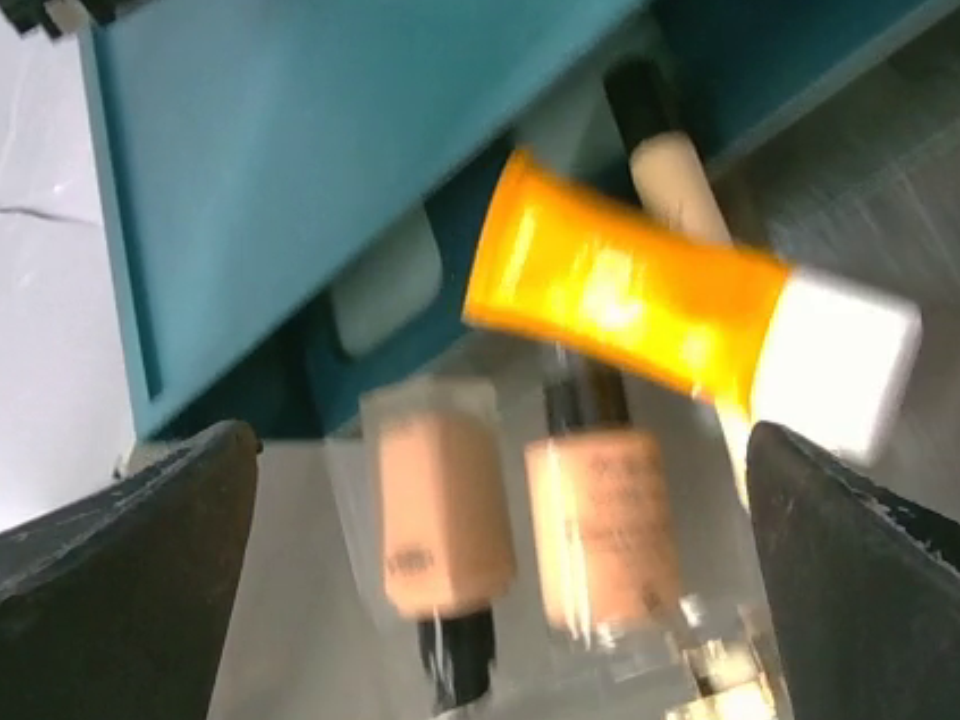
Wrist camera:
### Which side of the orange tube at (625,303) do I nudge, left or right, so it ends up farther from the middle of the image?
Left

### Which side of the gripper, from the camera's view, would a correct description put the slim beige stick at (675,178) on, left or right?
Right

